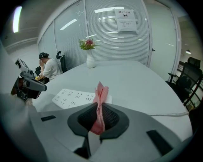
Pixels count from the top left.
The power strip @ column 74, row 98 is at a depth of 5.9 inches.
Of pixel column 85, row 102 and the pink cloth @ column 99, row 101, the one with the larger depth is pixel column 85, row 102.
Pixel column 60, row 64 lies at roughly 42.3 inches from the camera.
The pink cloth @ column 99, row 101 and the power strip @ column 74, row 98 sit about 4.0 inches from each other.
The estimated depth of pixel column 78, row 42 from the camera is 32.0 inches.
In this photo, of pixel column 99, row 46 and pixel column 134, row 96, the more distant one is pixel column 99, row 46.
